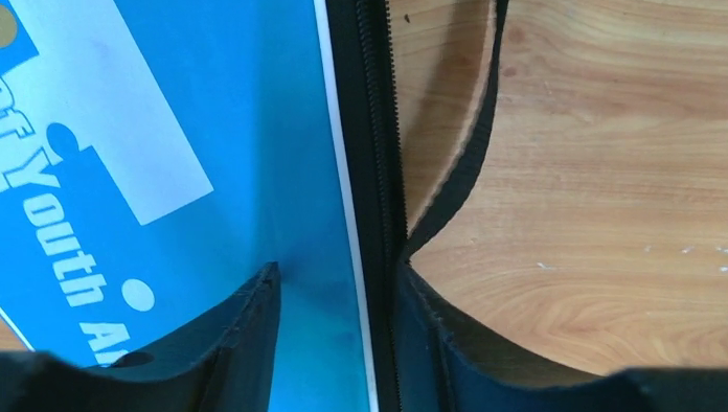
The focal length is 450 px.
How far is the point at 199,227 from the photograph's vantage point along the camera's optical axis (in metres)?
0.149

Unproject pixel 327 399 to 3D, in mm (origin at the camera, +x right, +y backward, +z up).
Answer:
(-14, -169, -74)

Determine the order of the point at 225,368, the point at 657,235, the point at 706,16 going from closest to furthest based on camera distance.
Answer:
the point at 225,368
the point at 706,16
the point at 657,235

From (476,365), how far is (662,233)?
0.138 metres

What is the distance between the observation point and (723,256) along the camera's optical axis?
0.176m

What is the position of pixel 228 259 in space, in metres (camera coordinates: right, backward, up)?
(-0.047, -0.152, -0.018)

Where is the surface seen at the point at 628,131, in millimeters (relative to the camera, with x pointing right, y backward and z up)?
(90, -160, 26)

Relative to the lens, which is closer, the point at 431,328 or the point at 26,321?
the point at 431,328

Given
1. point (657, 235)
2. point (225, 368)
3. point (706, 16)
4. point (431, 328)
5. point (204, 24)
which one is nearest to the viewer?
point (225, 368)

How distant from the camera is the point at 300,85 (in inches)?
5.20

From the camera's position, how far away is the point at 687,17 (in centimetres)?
14.9

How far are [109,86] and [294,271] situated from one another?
82mm

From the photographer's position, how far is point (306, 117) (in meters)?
0.135

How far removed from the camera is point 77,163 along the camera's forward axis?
0.467 feet

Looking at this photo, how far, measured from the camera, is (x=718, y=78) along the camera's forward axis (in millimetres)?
155

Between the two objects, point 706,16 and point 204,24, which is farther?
point 706,16

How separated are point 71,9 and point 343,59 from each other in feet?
0.264

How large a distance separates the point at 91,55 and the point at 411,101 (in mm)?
101

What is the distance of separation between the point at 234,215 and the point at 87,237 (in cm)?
5.4

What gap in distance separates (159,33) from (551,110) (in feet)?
0.417

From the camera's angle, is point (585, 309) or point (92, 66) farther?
point (585, 309)

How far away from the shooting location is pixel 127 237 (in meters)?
0.150

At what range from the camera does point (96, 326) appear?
160 mm
